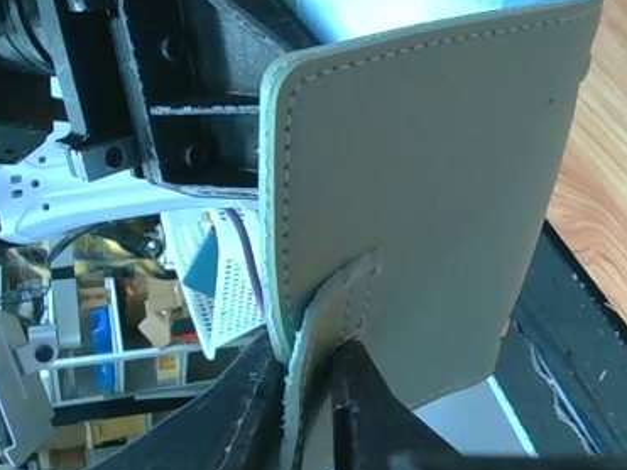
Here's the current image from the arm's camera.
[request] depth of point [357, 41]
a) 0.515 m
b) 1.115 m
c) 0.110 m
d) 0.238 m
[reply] c) 0.110 m
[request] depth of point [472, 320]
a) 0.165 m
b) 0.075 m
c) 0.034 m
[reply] a) 0.165 m
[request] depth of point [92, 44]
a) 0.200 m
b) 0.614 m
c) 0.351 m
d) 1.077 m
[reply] a) 0.200 m
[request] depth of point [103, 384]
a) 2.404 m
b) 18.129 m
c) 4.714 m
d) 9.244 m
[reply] c) 4.714 m
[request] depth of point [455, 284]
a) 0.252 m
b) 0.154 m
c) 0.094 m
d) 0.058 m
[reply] b) 0.154 m
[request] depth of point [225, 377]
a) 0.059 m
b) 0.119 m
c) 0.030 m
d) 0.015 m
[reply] b) 0.119 m
